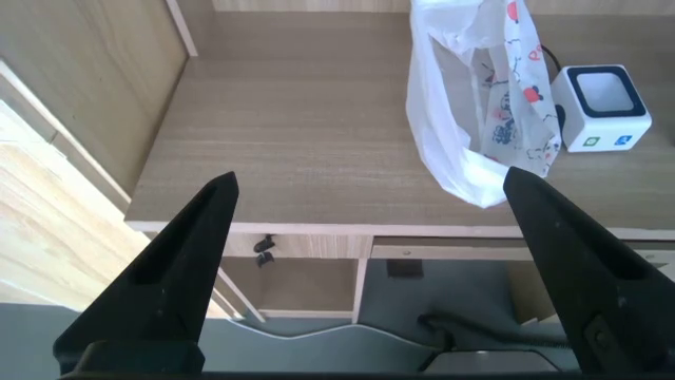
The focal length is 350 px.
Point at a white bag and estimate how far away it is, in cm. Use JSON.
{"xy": [479, 105], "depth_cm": 52.7}
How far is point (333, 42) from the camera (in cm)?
61.6
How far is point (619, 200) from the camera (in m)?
0.444
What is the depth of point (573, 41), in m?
0.630
